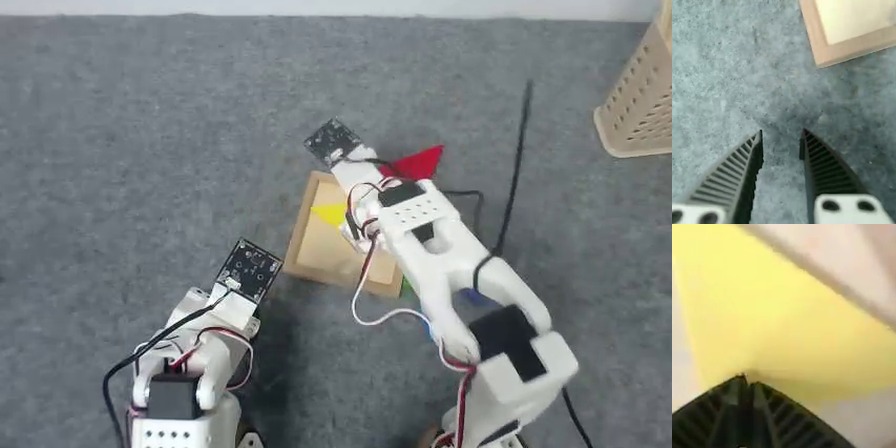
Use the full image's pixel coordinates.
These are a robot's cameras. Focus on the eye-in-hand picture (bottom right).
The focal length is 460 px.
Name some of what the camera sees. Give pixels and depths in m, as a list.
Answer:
- yellow triangle (762, 309): 0.128 m

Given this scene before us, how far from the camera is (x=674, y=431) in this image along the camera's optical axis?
0.100 metres

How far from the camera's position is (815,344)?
13.2 cm

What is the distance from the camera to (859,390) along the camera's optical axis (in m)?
0.136

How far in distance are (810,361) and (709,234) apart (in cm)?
4.5

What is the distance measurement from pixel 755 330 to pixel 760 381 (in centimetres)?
1.5

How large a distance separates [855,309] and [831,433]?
0.041m

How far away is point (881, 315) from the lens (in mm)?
135

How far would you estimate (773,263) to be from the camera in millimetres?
125

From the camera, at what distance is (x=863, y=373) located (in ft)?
0.443

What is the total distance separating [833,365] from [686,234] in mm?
55

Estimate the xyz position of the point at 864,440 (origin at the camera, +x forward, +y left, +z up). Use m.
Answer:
(0.140, -0.024, -0.031)

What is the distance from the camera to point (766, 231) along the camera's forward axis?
0.414 feet

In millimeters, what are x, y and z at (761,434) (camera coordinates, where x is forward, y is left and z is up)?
(111, 5, -23)

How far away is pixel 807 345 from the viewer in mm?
132
